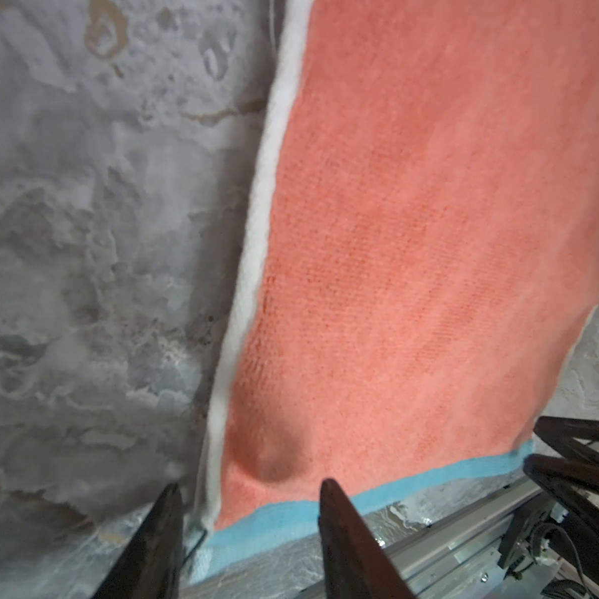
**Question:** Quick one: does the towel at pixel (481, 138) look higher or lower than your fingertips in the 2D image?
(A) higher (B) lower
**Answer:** A

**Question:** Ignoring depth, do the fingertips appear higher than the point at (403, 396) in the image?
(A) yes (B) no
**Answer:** B

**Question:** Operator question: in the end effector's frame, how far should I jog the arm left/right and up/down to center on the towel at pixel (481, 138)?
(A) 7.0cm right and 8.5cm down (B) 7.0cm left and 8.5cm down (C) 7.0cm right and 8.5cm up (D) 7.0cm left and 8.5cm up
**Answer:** C

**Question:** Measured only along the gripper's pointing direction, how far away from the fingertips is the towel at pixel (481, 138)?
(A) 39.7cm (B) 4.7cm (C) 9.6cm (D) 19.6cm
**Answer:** B

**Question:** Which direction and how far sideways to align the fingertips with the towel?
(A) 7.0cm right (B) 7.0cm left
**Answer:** A

